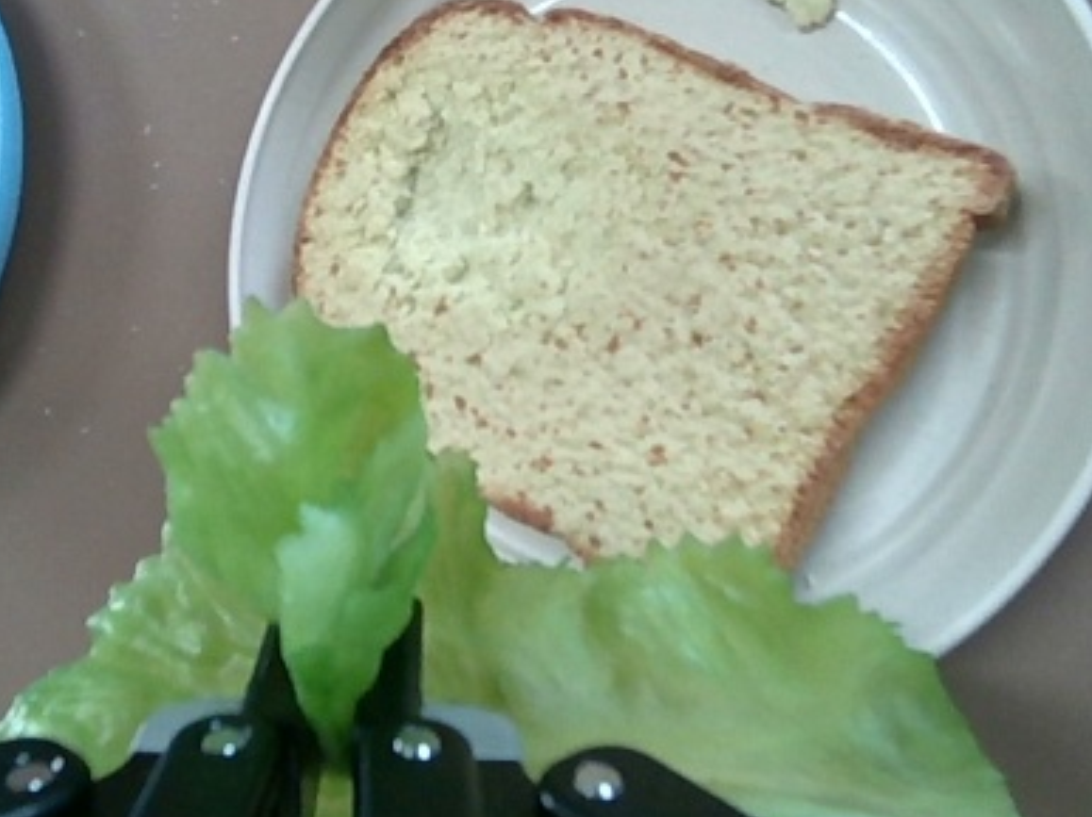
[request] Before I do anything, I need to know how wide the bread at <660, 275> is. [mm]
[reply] About 141 millimetres
